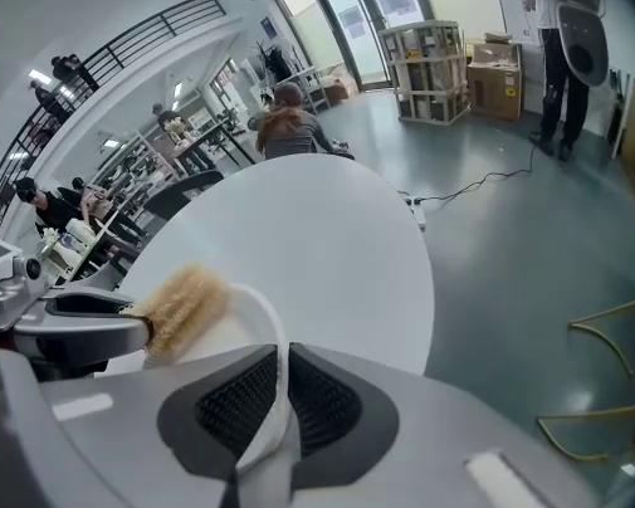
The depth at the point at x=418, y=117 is 1.61 meters.
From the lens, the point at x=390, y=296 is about 0.12 meters away.
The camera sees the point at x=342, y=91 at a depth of 2.92 meters.
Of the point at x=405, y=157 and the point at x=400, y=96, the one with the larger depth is the point at x=400, y=96.
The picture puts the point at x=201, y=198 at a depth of 0.35 meters.
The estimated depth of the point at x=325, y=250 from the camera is 0.16 meters.
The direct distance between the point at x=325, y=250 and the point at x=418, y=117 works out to 2.24 meters.
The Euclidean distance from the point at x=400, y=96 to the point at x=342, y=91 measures 1.98 meters.
